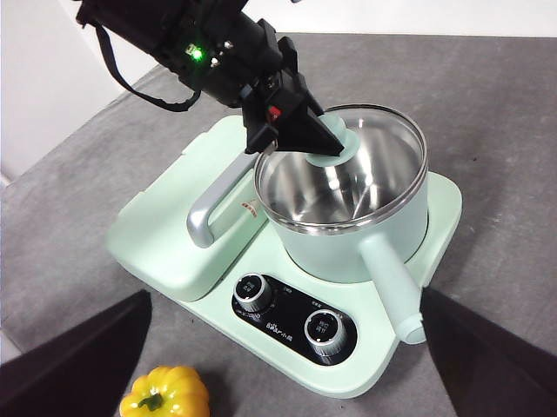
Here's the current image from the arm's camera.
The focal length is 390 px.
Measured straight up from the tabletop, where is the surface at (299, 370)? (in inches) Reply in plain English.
Measured up from the tabletop, the surface at (299, 370) is at 2.2 in.
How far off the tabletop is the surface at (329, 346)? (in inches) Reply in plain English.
The surface at (329, 346) is 2.7 in above the tabletop.
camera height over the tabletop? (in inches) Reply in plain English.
The camera is 15.1 in above the tabletop.
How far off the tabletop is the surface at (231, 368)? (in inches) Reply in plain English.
Measured up from the tabletop, the surface at (231, 368) is at 0.0 in.
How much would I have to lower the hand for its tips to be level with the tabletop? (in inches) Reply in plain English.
The tool tip's height over the tabletop is 10.9 in.
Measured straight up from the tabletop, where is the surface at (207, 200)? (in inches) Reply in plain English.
Relative to the tabletop, the height of the surface at (207, 200) is 4.9 in.
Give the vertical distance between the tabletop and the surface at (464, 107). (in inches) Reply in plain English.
Relative to the tabletop, the height of the surface at (464, 107) is 0.0 in.
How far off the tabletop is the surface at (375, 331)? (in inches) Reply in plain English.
Relative to the tabletop, the height of the surface at (375, 331) is 2.2 in.
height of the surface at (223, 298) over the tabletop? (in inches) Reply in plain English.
The surface at (223, 298) is 2.2 in above the tabletop.
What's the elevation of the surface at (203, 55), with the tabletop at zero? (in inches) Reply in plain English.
Measured up from the tabletop, the surface at (203, 55) is at 10.7 in.
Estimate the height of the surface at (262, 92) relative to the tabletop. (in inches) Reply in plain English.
Relative to the tabletop, the height of the surface at (262, 92) is 9.2 in.
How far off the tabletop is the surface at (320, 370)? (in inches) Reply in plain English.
Measured up from the tabletop, the surface at (320, 370) is at 2.2 in.
